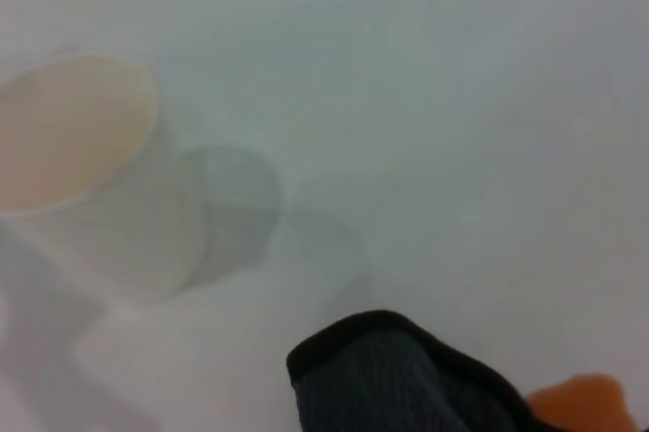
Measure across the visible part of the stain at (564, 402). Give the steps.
Actual span ~ 3.1 cm
Edges: (527, 402), (625, 402)
Span in the image = 625 - 527 = 98 px
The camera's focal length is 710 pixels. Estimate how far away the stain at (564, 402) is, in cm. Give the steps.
Distance = focal length * actual span / span in the image = 710 * 3.1 / 98 = 22.5 cm
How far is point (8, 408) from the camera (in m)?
0.283
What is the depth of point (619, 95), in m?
0.310
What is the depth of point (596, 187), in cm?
28.5
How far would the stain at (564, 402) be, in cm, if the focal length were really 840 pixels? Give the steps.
Distance = focal length * actual span / span in the image = 840 * 3.1 / 98 = 26.6 cm
